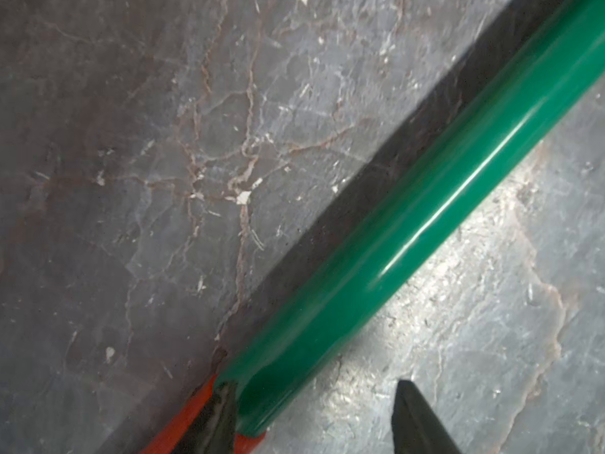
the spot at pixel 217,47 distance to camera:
4 inches
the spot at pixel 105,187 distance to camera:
5 inches
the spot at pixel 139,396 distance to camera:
5 inches
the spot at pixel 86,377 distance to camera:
5 inches
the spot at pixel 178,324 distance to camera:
5 inches
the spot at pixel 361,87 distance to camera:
4 inches
